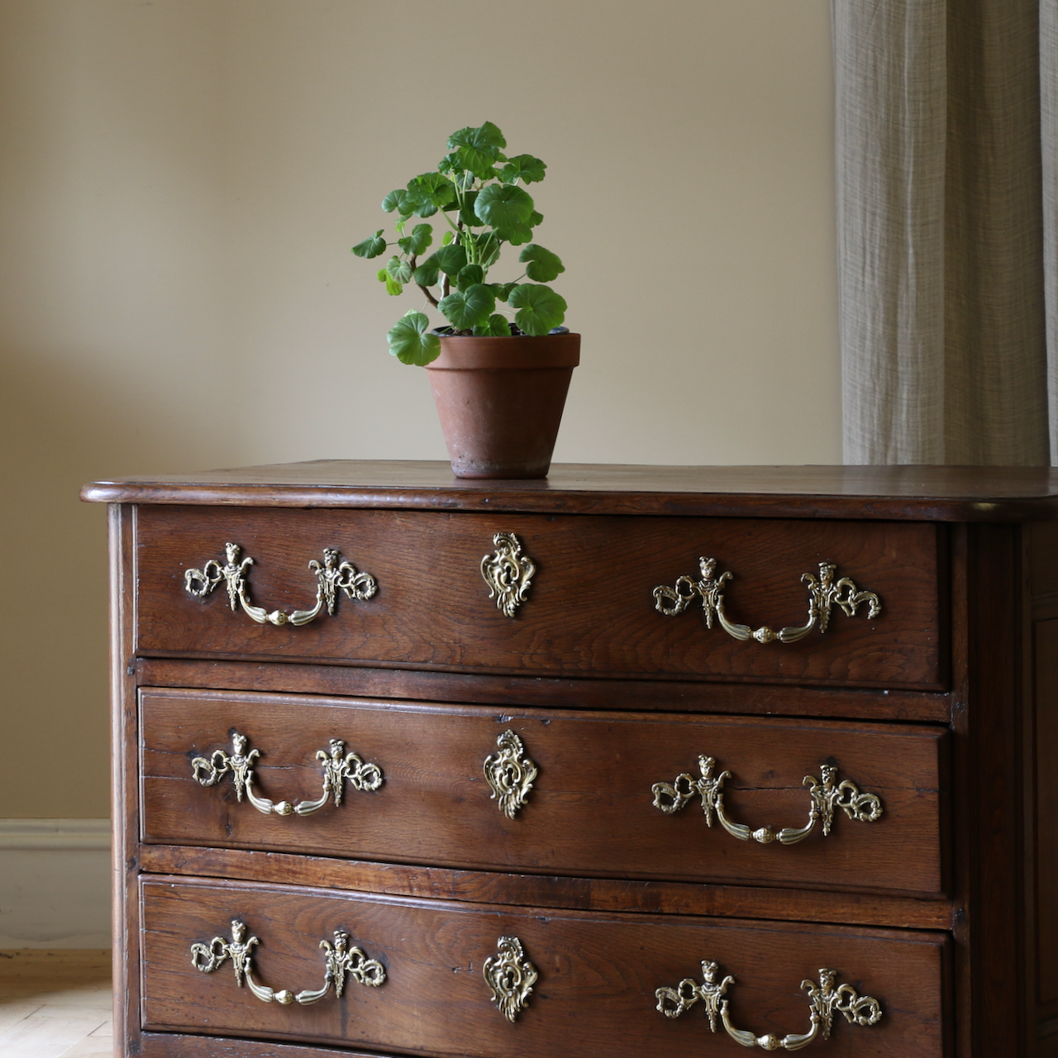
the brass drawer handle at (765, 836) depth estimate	80.3in
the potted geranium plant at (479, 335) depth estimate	88.1in
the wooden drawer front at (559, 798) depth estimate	82.9in
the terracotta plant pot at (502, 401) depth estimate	87.7in
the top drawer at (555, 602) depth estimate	82.7in
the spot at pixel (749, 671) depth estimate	81.1in
